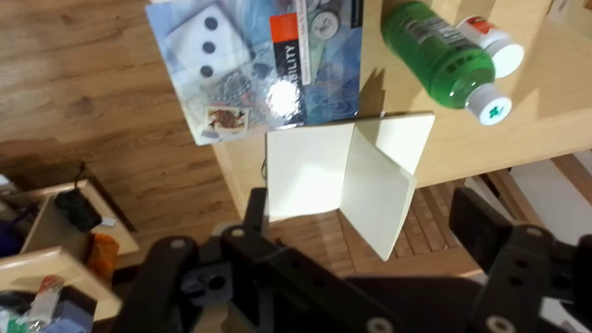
teleop here, will the cap @ (488,102) fit between the pads at 0.08 metres open? Reply YES or NO.
=> YES
Which of these is closer to the viewer: the small white bottle @ (484,33) or the cap @ (488,102)?
=> the cap
how far is the cap @ (488,102) from the small white bottle @ (484,33) in real life
Give it in m.
=> 0.178 metres
